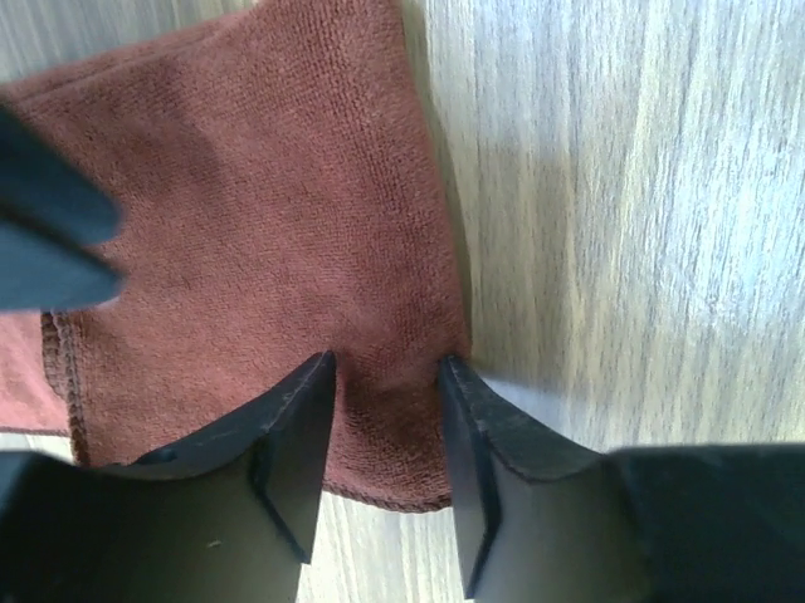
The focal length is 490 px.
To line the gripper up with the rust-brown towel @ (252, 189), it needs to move 3.9 cm left.
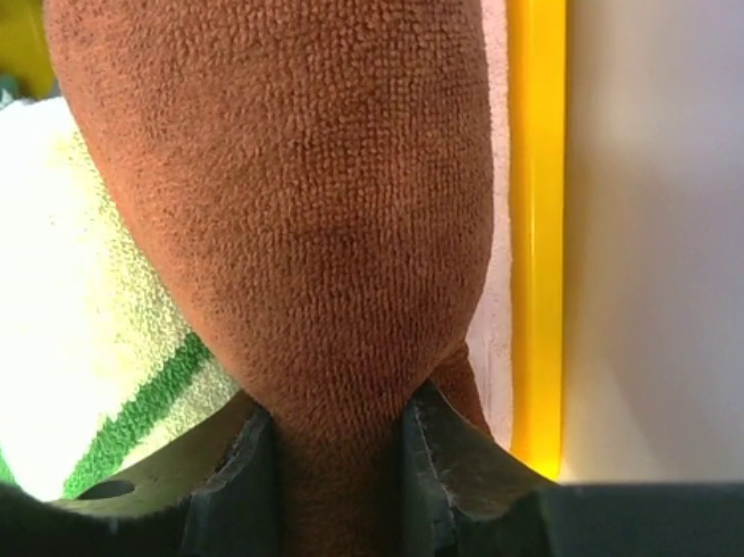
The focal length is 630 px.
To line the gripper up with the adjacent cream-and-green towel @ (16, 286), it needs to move 6.0 cm left.
